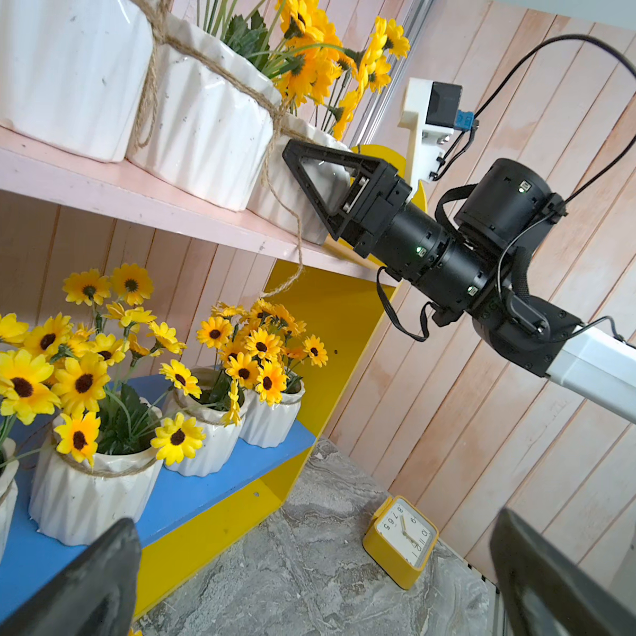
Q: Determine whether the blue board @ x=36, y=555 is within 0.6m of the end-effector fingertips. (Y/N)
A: Y
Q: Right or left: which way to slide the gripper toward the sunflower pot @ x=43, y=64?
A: left
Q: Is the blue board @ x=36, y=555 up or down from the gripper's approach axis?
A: down
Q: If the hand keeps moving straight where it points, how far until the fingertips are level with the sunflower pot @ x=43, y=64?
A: approximately 0.099m
